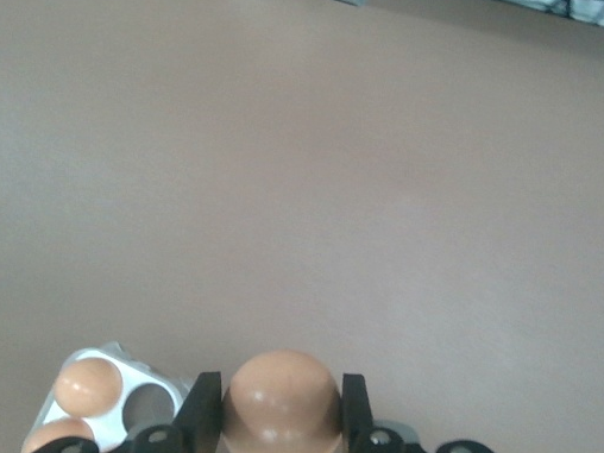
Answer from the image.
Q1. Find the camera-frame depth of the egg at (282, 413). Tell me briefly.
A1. Roughly 0.146 m.

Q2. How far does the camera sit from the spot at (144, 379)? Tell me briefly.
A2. Its depth is about 0.342 m.

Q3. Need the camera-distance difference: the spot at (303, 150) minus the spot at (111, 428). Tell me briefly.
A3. It's 0.076 m deeper.

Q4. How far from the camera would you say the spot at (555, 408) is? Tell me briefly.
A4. About 0.322 m from the camera.

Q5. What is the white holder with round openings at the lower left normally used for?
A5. Holding eggs

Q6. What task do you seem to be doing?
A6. Moving eggs into or out of a carton

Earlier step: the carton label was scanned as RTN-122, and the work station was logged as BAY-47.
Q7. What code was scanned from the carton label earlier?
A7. RTN-122

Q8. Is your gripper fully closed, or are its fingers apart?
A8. Your gripper is partly open, with its fingers apart around an egg.

